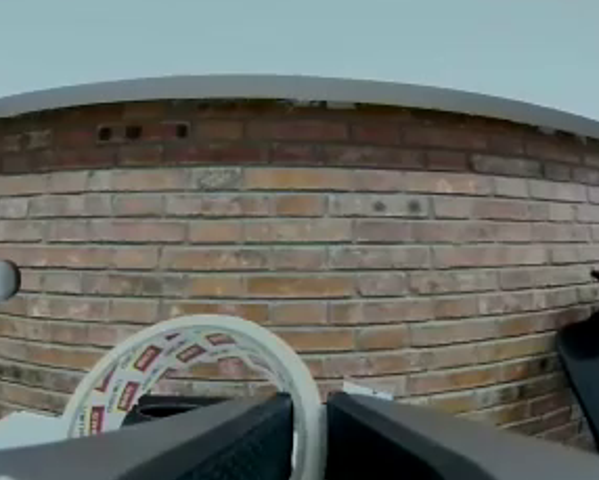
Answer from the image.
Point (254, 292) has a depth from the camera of 68.0 cm.
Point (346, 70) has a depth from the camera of 58.1 cm.
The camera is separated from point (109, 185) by 67.6 cm.
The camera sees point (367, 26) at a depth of 59.2 cm.
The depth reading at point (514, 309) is 71.4 cm.
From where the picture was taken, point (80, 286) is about 65.7 cm away.
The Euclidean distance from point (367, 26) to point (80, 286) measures 86.6 cm.
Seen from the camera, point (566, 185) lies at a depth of 75.1 cm.
